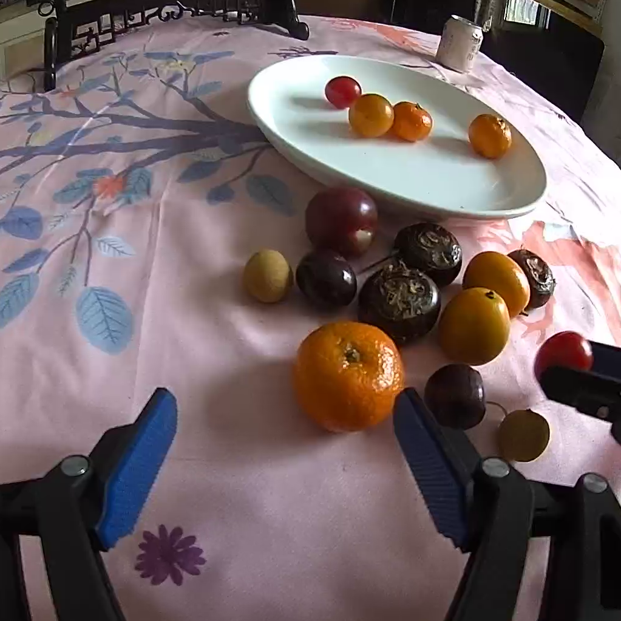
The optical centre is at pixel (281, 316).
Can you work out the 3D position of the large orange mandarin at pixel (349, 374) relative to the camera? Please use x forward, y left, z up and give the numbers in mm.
(130, -24, -28)
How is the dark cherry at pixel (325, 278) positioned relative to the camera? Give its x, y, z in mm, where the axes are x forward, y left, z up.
(171, -19, 8)
